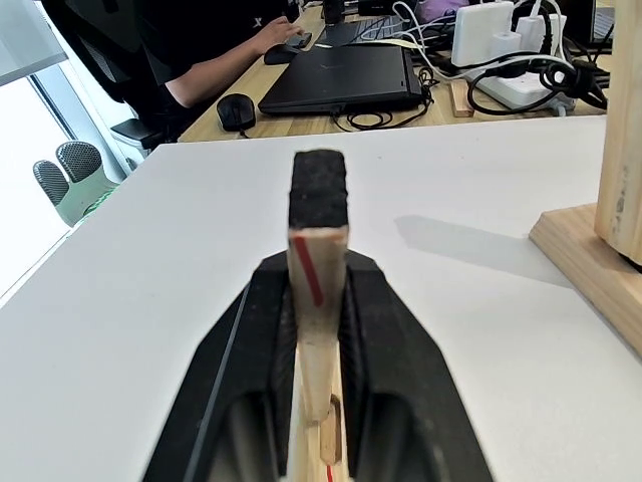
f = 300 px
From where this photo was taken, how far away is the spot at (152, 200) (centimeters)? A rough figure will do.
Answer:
The depth is 35 centimeters.
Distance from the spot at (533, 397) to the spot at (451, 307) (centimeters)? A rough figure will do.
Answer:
About 6 centimeters.
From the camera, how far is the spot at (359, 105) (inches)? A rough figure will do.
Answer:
Maybe 19 inches.
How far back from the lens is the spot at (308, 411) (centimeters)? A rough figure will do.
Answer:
The spot at (308, 411) sits about 13 centimeters away.
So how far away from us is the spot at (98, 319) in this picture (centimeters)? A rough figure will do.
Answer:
24 centimeters from the camera.
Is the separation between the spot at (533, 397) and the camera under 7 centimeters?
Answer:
no
